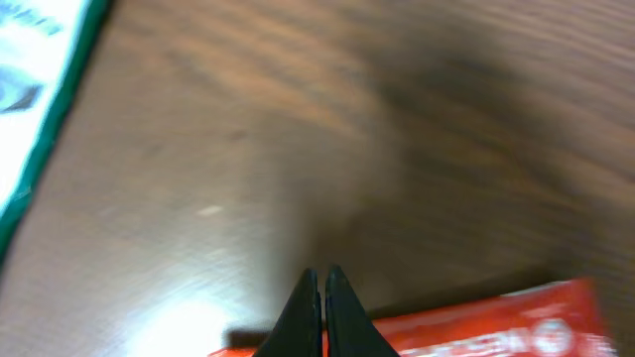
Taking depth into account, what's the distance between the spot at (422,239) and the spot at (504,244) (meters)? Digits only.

0.038

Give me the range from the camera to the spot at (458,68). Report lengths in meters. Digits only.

0.158

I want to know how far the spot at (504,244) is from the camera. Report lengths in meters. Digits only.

0.143

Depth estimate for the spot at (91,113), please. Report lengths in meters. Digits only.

0.147

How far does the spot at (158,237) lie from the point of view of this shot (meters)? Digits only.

0.138

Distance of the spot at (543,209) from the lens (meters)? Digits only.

0.147

